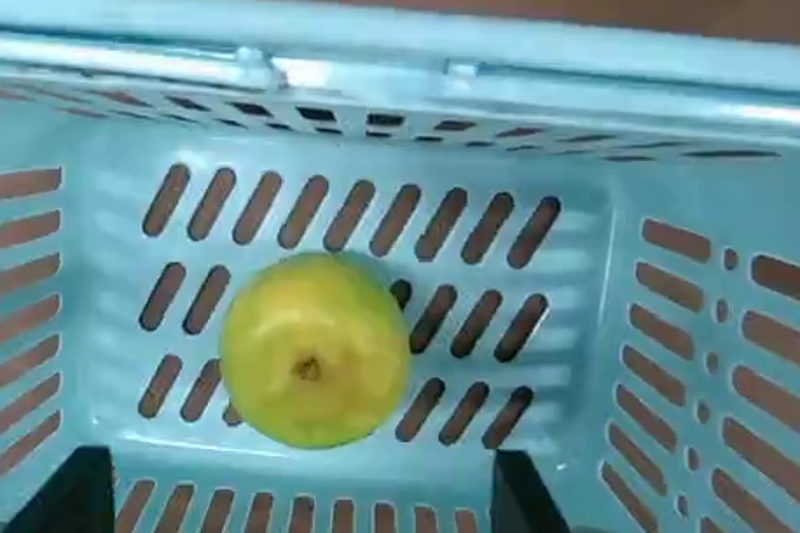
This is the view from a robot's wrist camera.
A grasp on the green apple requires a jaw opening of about 77 mm.
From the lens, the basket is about 220 mm away.
